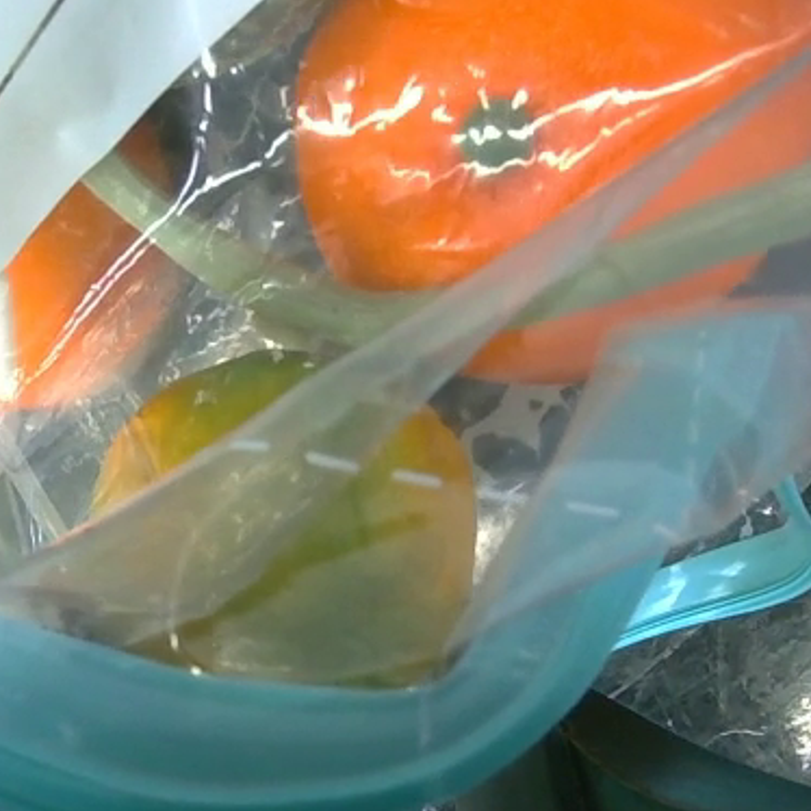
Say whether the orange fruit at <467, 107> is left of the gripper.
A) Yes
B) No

B

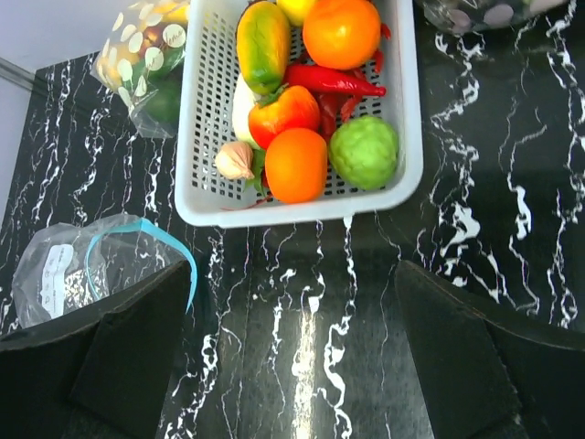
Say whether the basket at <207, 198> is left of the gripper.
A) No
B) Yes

B

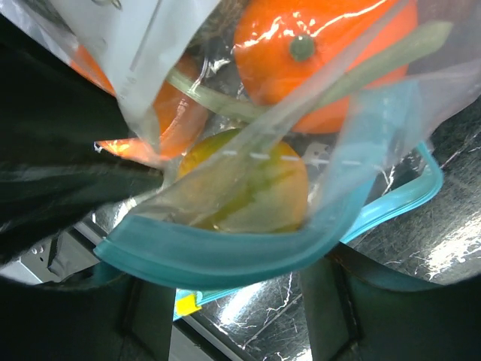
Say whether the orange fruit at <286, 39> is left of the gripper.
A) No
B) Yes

A

